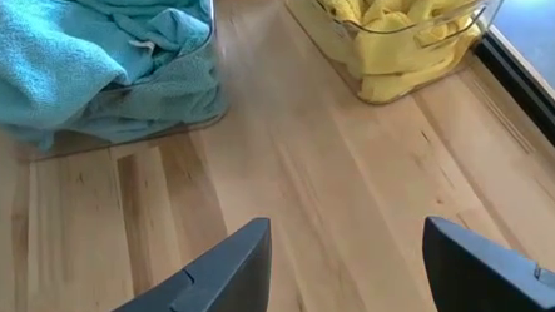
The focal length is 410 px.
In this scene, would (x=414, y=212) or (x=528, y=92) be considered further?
(x=528, y=92)

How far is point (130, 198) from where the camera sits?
0.401 meters

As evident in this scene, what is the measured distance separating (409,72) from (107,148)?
319mm

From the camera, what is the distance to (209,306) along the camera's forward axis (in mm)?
62

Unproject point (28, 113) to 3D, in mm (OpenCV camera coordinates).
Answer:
(-193, -33, 335)

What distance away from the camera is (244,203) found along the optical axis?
0.381 m

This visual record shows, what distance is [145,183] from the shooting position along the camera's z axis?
1.342 ft

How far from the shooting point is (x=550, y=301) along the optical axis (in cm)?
5.8

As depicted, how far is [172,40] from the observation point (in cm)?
38.6

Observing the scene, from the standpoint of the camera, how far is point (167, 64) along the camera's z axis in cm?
37.6

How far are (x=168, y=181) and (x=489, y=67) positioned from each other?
0.362 m

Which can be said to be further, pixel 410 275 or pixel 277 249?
pixel 277 249

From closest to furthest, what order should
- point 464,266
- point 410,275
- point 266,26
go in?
point 464,266 → point 410,275 → point 266,26

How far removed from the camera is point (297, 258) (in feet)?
1.131

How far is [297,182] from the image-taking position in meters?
0.386

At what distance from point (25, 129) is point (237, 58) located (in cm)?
22.7

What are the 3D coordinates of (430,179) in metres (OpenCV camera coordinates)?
(0.143, 0.022, 0.367)

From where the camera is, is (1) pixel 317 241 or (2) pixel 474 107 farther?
(2) pixel 474 107

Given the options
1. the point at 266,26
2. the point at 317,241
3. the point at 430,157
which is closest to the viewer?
the point at 317,241

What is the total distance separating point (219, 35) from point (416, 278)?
0.368 m

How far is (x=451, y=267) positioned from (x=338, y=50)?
1.158 feet

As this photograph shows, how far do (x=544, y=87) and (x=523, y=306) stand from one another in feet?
1.361

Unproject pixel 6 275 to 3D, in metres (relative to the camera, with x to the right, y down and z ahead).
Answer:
(-0.236, 0.105, 0.375)
